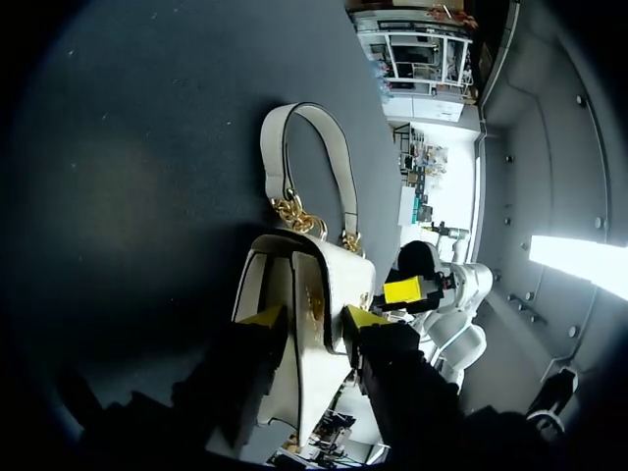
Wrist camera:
Measure the straight-line distance from pixel (x=294, y=288) to pixel (x=239, y=308). I need it in inches. 1.4 in
At what distance from the camera does pixel (x=242, y=202) appear? I need it in inches. 4.2 in
Report the depth value at pixel (x=239, y=308). I need it in inches. 4.1 in
How much distance separates the camera from pixel (x=294, y=288)? I need it in inches. 3.8 in
How far is pixel (x=349, y=264) from where the picture was taken? I need it in inches. 5.1 in
Okay, how far behind pixel (x=356, y=116) does pixel (x=486, y=241) sit? I need it in inches. 142.2 in
Pixel (x=486, y=241) to pixel (x=242, y=202), how far? I need it in inches. 226.5 in
